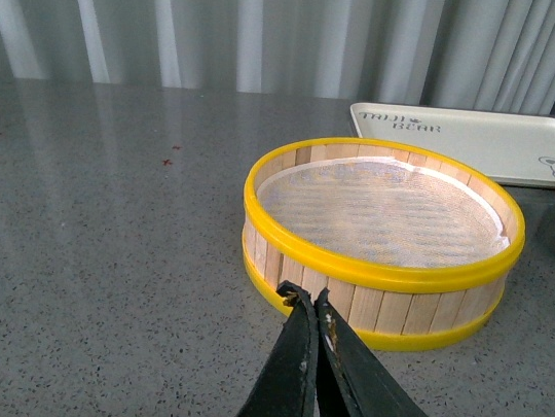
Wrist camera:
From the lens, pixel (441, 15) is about 29.2 inches away.
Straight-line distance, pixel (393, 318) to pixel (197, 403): 5.2 inches.
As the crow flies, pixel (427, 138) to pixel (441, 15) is 9.6 inches.
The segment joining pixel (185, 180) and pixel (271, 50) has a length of 15.7 inches.
